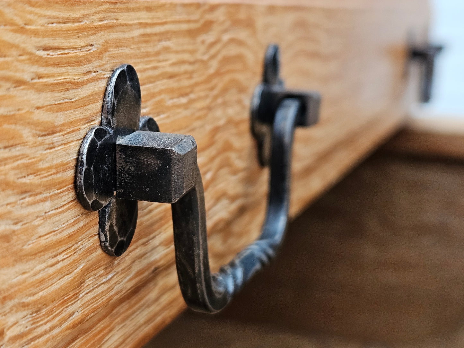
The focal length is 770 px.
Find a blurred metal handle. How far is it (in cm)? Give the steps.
Location: (428, 66)
Endpoints: (426, 44), (426, 102)
Size in pixels = 102 - 44 = 58 px
True size ≈ 4.3 cm
Depth = focal length * true size / size in pixels = 770 * 4.3 / 58 = 57.1 cm
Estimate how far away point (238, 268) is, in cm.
26.2
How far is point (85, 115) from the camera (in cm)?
19.7
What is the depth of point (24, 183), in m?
0.181
